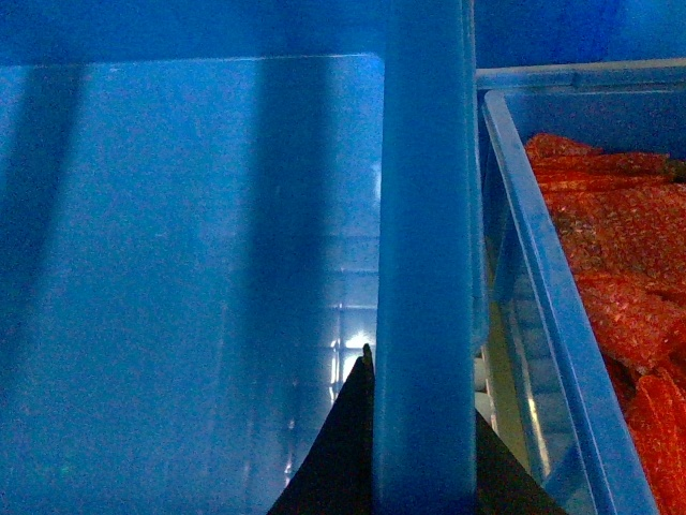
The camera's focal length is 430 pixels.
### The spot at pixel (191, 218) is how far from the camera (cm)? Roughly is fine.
26 centimeters

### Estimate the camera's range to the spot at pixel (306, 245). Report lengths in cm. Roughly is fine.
24 centimeters

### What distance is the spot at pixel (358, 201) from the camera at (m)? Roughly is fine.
0.26 meters

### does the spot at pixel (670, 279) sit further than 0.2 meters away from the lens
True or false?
true

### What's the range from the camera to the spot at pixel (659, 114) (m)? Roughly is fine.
0.45 meters

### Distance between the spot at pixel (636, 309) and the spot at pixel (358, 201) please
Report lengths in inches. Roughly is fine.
9 inches

